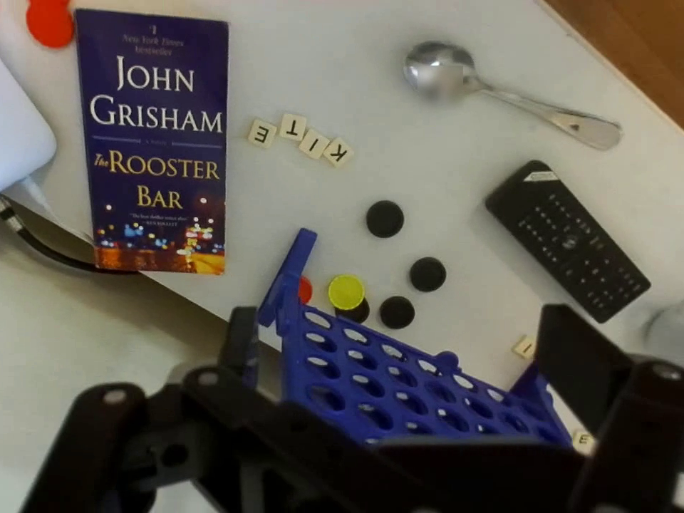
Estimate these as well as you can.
> Distance of the point at (326, 101) from the lens? Answer in inches.
16 in
> In the actual world, the point at (30, 222) is how far from the point at (586, 343)? Answer in inches.
17 in
> Camera-to-point at (30, 222) range? Answer in inches.
17 in
> How much distance separates the camera from the point at (584, 304)? Answer in inches.
19 in
> Camera-to-point at (586, 343) range? Answer in inches.
5 in
> Which is closest to the camera between the point at (193, 197) and the point at (526, 348)?
the point at (193, 197)
